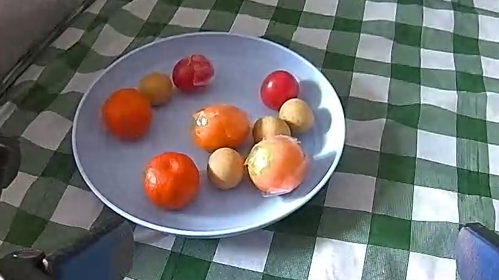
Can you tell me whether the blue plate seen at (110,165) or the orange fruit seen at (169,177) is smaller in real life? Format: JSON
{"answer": "orange fruit"}

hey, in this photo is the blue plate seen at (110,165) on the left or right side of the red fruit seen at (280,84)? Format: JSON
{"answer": "left"}

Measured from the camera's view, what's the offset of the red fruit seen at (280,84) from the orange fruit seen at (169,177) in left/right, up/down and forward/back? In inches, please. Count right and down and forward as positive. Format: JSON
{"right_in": 2.7, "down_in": -2.4, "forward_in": 3.0}

